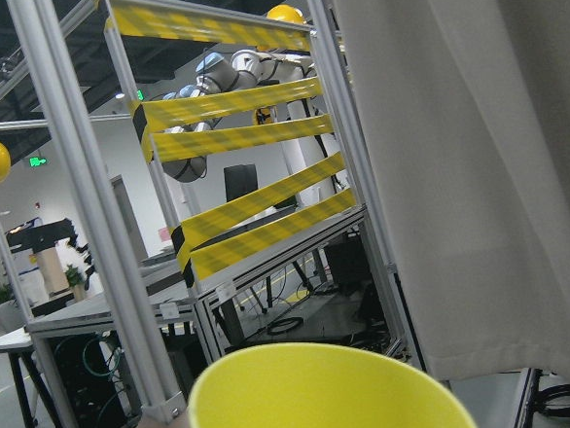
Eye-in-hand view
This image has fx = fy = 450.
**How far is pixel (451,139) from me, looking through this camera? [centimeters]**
Roughly 86.1 centimeters.

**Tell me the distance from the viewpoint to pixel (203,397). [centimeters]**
Roughly 15.0 centimeters.

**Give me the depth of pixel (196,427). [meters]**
Roughly 0.142 meters.

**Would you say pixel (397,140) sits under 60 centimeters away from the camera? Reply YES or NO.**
NO.

